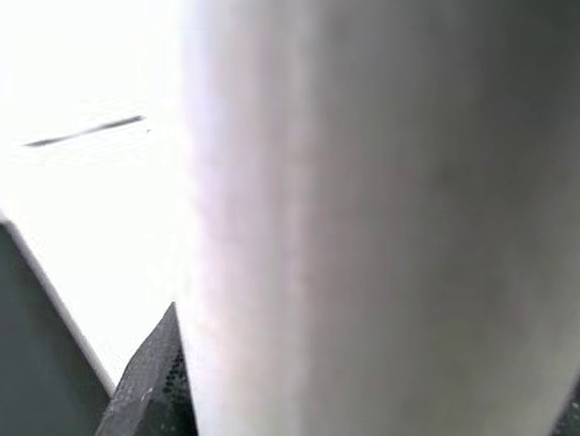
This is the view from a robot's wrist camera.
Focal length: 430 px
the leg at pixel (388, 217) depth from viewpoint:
4 centimetres
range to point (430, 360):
5 centimetres
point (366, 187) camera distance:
4 centimetres
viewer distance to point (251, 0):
4 centimetres
